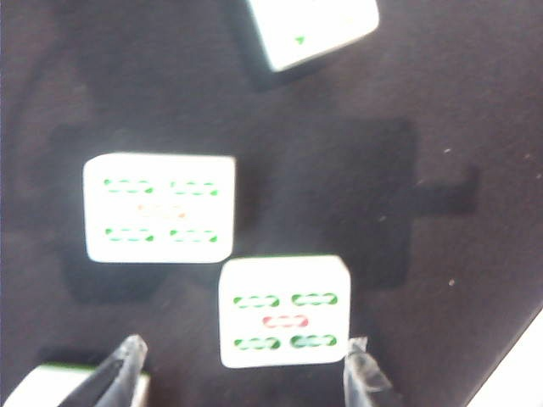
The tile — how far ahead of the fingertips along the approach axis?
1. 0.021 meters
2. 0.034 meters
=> 2. 0.034 meters
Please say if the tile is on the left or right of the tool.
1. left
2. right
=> 2. right
